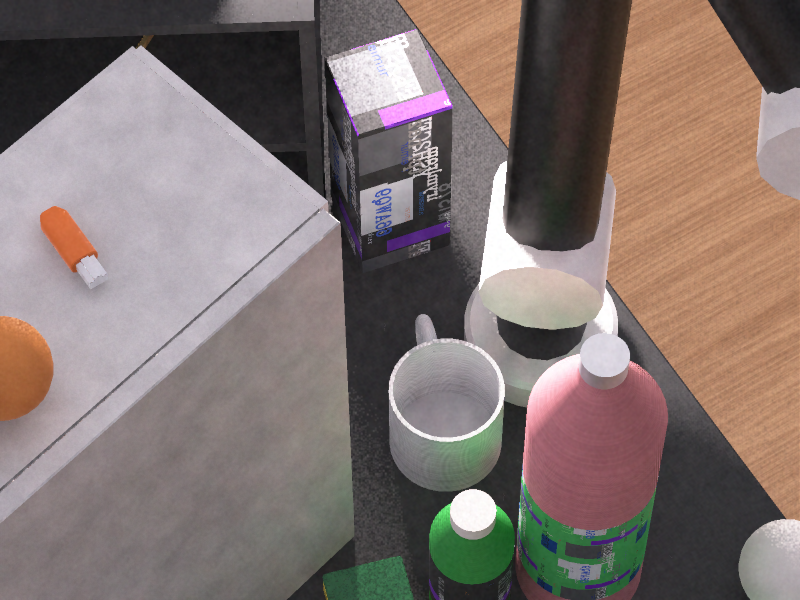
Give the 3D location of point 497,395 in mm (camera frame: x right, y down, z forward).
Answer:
(68, 67, 1947)

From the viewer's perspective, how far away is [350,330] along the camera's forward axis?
2033 millimetres

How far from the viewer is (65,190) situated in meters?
1.59

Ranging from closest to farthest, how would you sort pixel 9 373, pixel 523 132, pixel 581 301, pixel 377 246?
pixel 9 373
pixel 523 132
pixel 581 301
pixel 377 246

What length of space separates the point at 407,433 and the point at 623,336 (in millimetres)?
207

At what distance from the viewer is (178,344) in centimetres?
153.7

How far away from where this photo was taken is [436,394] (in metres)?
2.00

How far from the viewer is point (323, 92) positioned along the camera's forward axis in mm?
2134

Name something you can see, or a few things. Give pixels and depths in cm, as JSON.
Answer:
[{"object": "plug", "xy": [72, 245], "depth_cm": 155.4}]

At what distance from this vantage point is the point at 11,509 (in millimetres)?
1489

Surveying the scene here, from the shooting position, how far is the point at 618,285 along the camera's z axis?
281.3 cm

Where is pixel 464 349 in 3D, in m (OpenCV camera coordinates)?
(0.045, 0.035, 1.941)

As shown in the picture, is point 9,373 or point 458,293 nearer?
point 9,373

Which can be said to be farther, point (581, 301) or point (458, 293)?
point (458, 293)

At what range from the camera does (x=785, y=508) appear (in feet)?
8.83

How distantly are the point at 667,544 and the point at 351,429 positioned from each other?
0.24m

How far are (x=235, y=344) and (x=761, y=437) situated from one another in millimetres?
1244
